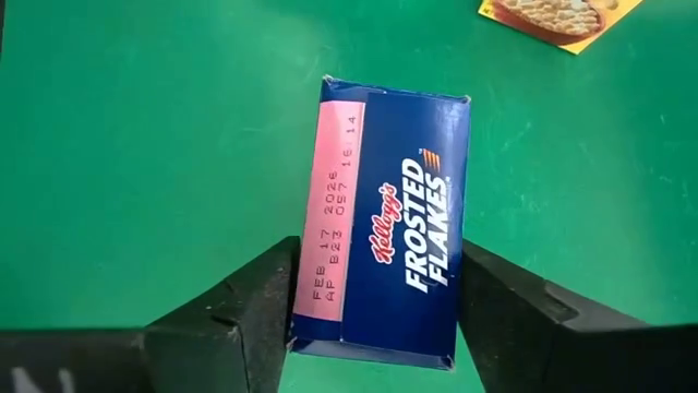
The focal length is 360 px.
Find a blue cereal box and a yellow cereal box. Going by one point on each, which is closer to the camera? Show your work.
Blue cereal box: at (378, 272), depth ≈ 8.3 cm
Yellow cereal box: at (568, 22), depth ≈ 21.2 cm
Depths: 8.3 < 21.2
Answer: blue cereal box
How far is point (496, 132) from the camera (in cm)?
22.1
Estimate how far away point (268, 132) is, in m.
0.215
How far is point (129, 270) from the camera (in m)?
0.199
